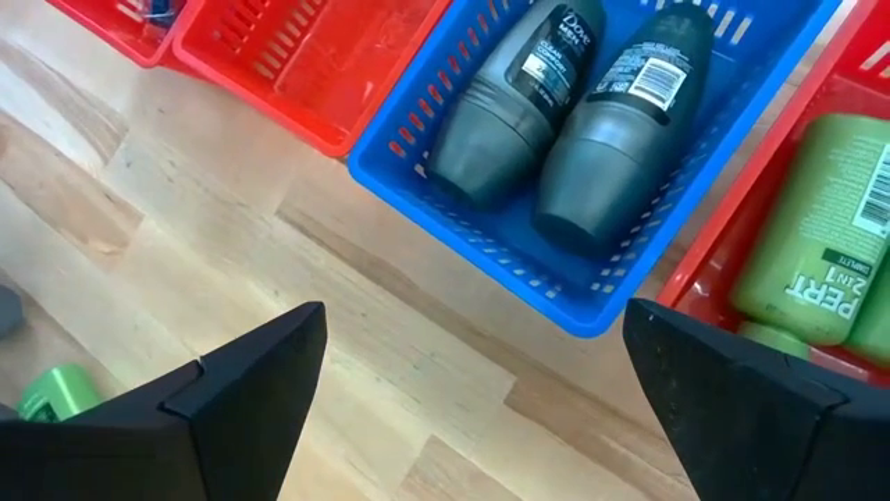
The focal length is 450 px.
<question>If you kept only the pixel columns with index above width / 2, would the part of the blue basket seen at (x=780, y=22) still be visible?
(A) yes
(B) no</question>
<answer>A</answer>
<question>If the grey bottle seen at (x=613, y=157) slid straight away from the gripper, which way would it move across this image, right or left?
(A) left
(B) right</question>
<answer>B</answer>
